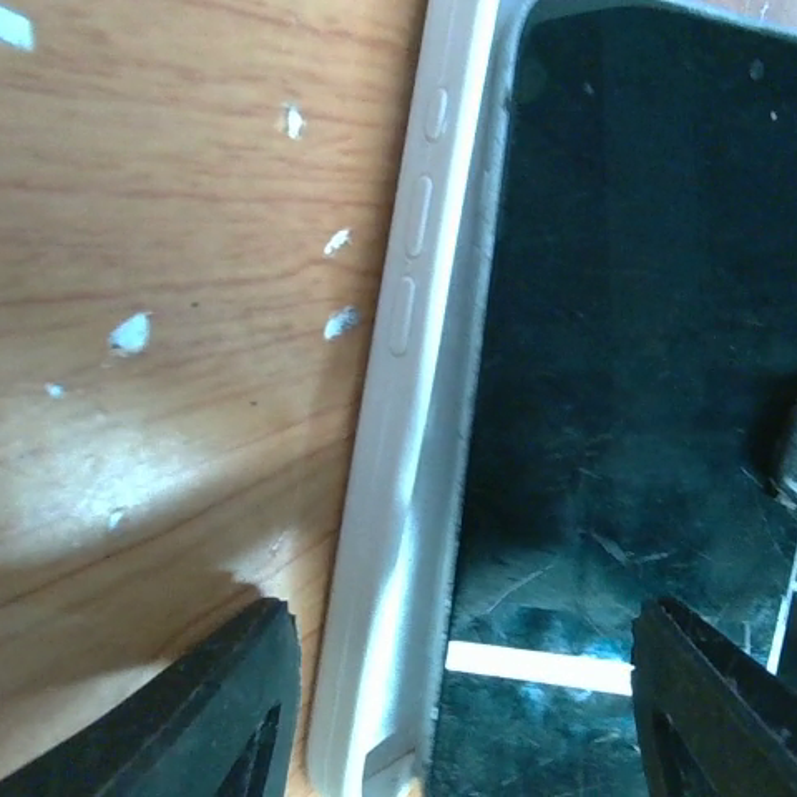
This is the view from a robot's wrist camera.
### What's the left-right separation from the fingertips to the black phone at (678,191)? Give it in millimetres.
Around 35 mm right.

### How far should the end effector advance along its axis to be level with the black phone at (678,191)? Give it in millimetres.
39 mm or so.

